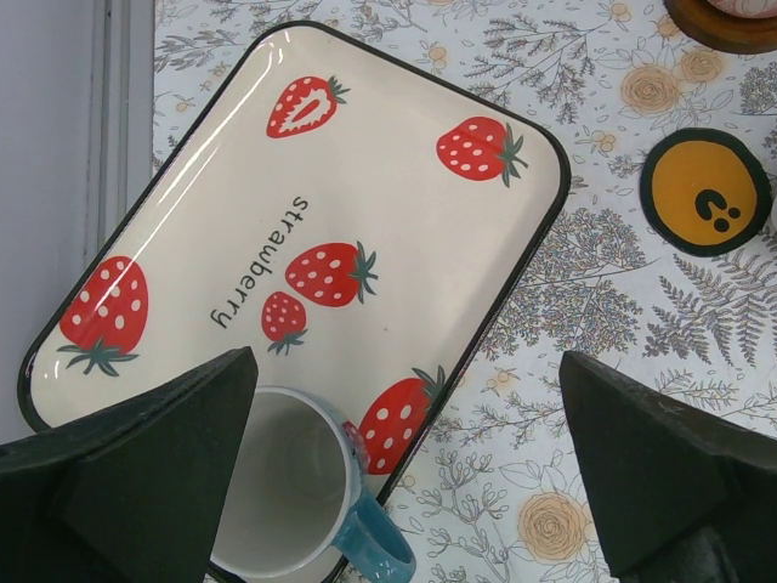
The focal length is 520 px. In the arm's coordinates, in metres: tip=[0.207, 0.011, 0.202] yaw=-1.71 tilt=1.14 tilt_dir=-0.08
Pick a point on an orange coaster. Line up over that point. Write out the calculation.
Orange coaster: pixel (704, 187)
Spot straight below the gripper: (445, 402)
Offset right in the picture: about 0.175 m
Offset up in the picture: about 0.141 m
Picture right, in the arm's axes = (cos(yaw), sin(yaw)) = (cos(-1.71), sin(-1.71)) = (-0.139, -0.990)
Picture up, in the arm's axes = (-sin(yaw), cos(yaw)) = (0.990, -0.139)
Move = offset right * picture right + offset up * picture up = 0.175 * (-0.139, -0.990) + 0.141 * (0.990, -0.139) = (0.115, -0.193) m
Target = tip + move = (0.207, 0.011) + (0.115, -0.193) = (0.322, -0.182) m
Distance to move = sqrt(0.115^2 + (-0.193)^2) = 0.225 m
Lined up before the move (within 0.02 m)? 0.225 >= 0.02, so no
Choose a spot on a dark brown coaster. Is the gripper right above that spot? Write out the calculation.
Dark brown coaster: pixel (737, 35)
Spot straight below the gripper: (445, 402)
Offset right in the picture: about 0.206 m
Offset up in the picture: about 0.249 m
Picture right, in the arm's axes = (cos(yaw), sin(yaw)) = (cos(-1.71), sin(-1.71)) = (-0.139, -0.990)
Picture up, in the arm's axes = (-sin(yaw), cos(yaw)) = (0.990, -0.139)
Move = offset right * picture right + offset up * picture up = 0.206 * (-0.139, -0.990) + 0.249 * (0.990, -0.139) = (0.218, -0.239) m
Target = tip + move = (0.207, 0.011) + (0.218, -0.239) = (0.425, -0.228) m
Distance to move = sqrt(0.218^2 + (-0.239)^2) = 0.323 m
Lined up (within 0.02 m)? 0.323 >= 0.02, so no
